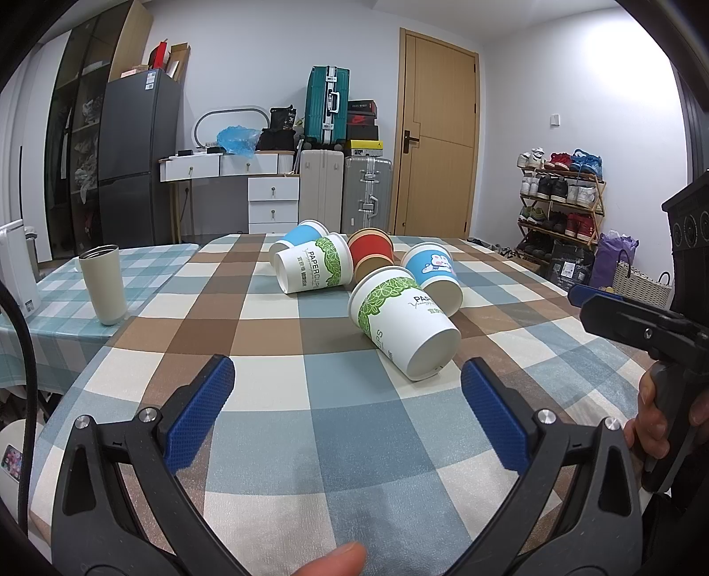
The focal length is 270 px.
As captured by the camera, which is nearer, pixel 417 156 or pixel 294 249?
pixel 294 249

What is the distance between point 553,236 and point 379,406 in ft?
7.204

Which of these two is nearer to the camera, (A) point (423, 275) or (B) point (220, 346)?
(B) point (220, 346)

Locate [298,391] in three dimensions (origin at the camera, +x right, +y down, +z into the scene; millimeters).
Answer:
(-39, 88, 202)

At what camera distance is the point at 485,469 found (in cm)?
13.0

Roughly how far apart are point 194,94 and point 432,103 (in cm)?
250.4

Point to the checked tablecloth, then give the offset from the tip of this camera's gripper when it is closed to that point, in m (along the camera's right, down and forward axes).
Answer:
(274, 426), offset (-0.051, 0.067, 0.037)

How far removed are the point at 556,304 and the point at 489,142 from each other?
3.146 metres

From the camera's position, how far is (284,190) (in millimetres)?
1818

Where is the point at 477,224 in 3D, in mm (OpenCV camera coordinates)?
(1563, -682, 2985)

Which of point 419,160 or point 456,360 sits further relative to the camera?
point 419,160

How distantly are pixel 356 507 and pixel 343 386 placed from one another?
107 millimetres

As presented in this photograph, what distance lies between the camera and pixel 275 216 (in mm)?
1883

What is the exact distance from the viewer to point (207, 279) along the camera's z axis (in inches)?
15.62

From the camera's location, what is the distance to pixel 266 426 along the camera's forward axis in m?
0.166

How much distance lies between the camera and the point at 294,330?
0.286m

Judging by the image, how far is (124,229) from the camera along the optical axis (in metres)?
1.700

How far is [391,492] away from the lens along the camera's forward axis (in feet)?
0.401
